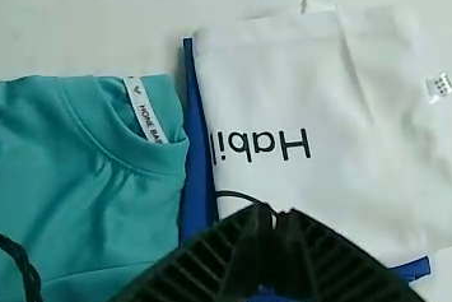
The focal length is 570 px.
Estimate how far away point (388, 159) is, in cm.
33.8
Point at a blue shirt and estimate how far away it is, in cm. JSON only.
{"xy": [196, 200], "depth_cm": 32.4}
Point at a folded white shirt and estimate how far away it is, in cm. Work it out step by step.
Location: (322, 135)
Opposite edges: (210, 156), (432, 119)
Span in pixels = √((432 − 210)² + (156 − 119)²) = 225 px
Actual span ≈ 13.4 cm
Distance from the camera = focal length × actual span / span in pixels = 570 × 13.4 / 225 = 33.9 cm
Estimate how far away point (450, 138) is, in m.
0.399
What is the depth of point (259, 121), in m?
0.338
